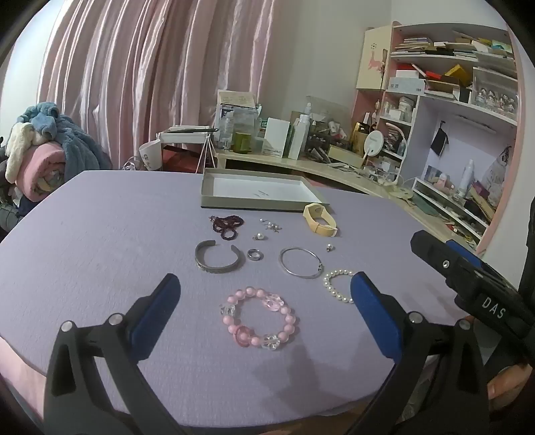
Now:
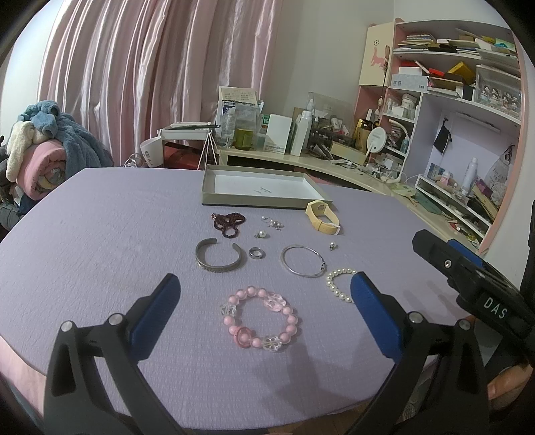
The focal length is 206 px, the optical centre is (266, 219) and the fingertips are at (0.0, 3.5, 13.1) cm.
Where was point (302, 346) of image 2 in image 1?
[300, 345]
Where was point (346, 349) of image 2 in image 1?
[344, 348]
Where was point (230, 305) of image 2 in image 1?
[229, 305]
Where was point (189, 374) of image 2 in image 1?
[190, 372]
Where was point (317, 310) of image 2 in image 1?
[315, 310]
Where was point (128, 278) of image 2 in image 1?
[129, 278]
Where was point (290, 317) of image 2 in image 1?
[288, 317]
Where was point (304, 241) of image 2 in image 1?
[301, 243]
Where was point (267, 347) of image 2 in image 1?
[265, 346]
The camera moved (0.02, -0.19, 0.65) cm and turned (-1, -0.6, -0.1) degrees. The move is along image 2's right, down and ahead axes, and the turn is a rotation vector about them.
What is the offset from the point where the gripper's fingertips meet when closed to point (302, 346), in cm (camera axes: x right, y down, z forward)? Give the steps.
Match in image 1: (300, 345)
Lens distortion: too large to triangulate
Depth ≈ 18.6 cm
Right of the camera ≈ 3.8 cm
Down from the camera ≈ 13.6 cm
Offset = (right, down, depth) − fingertips = (3.8, 13.6, 18.6) − (0.0, 3.5, 13.1) = (3.8, 10.1, 5.5) cm
Would closing now pinch that exact spot? no
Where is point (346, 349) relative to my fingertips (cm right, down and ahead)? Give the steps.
Match in image 1: (344, 348)
Lens distortion: too large to triangulate
Depth ≈ 18.6 cm
Right of the camera ≈ 9.1 cm
Down from the camera ≈ 14.7 cm
Offset = (right, down, depth) − fingertips = (9.1, 14.7, 18.6) − (0.0, 3.5, 13.1) = (9.1, 11.2, 5.5) cm
Would closing now pinch that exact spot? no
